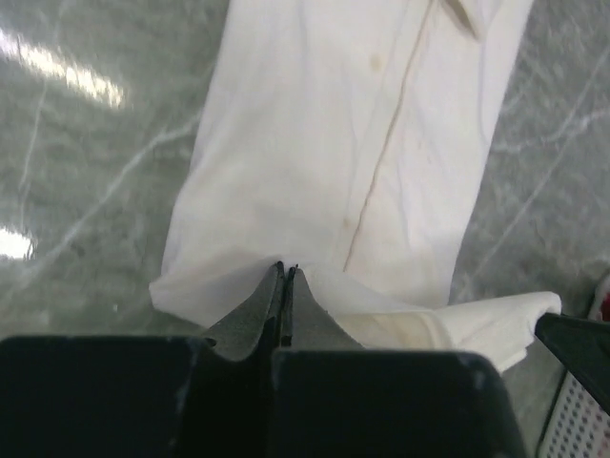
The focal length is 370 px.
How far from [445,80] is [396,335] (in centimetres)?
21.4

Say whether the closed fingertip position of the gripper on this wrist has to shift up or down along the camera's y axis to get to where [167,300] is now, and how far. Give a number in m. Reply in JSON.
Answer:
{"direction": "down", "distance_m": 0.024}

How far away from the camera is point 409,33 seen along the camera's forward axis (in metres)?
0.279

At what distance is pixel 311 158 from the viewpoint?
25.8cm

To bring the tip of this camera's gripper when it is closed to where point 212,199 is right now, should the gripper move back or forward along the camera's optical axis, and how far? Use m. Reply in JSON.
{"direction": "forward", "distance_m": 0.081}

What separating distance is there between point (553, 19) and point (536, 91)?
68 millimetres

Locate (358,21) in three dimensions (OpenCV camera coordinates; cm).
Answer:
(3.8, -14.6, 25.7)

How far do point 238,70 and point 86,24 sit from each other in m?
0.081

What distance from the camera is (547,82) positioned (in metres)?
0.367

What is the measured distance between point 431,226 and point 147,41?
25.2cm

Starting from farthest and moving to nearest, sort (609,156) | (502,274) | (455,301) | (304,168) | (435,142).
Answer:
1. (609,156)
2. (502,274)
3. (455,301)
4. (435,142)
5. (304,168)

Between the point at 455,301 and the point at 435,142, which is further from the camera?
the point at 455,301

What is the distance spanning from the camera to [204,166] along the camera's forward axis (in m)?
0.225

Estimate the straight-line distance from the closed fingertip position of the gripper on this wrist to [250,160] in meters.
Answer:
0.112

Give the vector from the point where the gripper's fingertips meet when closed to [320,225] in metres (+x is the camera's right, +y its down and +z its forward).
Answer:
(0.018, -0.022, 0.121)

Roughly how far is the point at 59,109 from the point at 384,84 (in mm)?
210

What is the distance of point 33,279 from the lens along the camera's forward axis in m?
0.194

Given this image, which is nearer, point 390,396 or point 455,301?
point 390,396

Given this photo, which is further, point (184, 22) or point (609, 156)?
point (609, 156)

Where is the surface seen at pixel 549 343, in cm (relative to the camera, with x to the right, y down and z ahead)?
(14.9, 6.8, 22.4)

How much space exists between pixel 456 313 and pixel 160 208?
0.188 m

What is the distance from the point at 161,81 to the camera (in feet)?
0.677

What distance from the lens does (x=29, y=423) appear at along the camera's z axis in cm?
3.0

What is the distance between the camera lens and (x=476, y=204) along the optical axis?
0.347 meters

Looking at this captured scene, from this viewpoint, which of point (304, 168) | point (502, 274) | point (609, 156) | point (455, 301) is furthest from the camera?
point (609, 156)

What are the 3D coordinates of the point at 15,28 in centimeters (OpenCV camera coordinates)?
(-13.5, -9.5, 17.4)

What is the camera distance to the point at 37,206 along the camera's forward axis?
190mm
